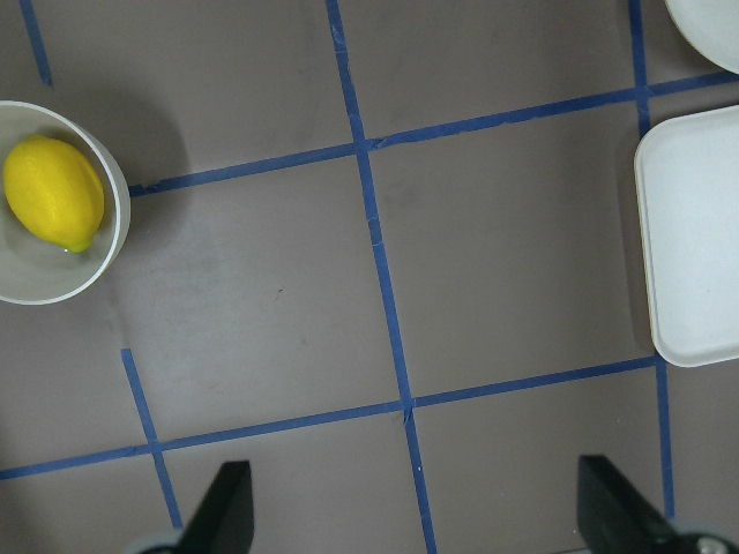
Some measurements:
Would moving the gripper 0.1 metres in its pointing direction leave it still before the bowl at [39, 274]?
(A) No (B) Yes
(B)

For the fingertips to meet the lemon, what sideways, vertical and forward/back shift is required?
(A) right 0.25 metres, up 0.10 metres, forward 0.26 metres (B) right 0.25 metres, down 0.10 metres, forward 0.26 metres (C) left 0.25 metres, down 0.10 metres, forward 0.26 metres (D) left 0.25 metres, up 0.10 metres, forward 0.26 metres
(D)

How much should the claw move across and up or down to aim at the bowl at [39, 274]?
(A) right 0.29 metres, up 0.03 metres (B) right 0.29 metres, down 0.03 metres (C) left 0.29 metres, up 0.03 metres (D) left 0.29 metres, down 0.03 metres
(C)

